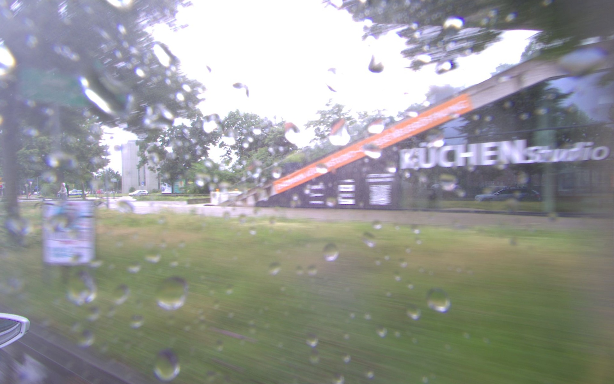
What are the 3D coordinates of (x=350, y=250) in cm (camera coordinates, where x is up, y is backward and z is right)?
(-94, -589, 80)

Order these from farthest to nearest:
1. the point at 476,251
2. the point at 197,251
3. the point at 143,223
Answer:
the point at 143,223 → the point at 197,251 → the point at 476,251

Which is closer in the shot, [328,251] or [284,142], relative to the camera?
[328,251]

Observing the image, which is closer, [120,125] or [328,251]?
[328,251]

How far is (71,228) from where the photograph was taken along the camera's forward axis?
14.7 feet

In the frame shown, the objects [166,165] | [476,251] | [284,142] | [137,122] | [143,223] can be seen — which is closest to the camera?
[476,251]

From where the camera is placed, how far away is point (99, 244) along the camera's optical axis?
572cm

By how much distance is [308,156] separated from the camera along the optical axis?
26.4 metres

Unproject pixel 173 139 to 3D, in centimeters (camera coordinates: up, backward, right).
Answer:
(1049, -5863, -2507)

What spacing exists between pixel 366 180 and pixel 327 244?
1065cm

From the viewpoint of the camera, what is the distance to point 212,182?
49.6 m

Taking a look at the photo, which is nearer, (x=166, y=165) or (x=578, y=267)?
(x=578, y=267)

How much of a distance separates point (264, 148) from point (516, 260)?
53.1 m

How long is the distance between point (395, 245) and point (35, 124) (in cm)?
845

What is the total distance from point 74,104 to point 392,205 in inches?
557

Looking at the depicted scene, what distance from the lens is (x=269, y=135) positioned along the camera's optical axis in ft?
201

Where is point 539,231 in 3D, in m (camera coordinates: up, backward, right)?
(-0.77, -7.46, 5.51)

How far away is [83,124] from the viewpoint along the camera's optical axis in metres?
8.09

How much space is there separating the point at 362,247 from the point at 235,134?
74985 mm

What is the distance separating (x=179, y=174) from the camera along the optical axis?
5908 cm

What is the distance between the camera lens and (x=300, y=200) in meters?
19.6

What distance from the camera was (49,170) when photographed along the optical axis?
106 feet

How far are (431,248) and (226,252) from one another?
404 centimetres
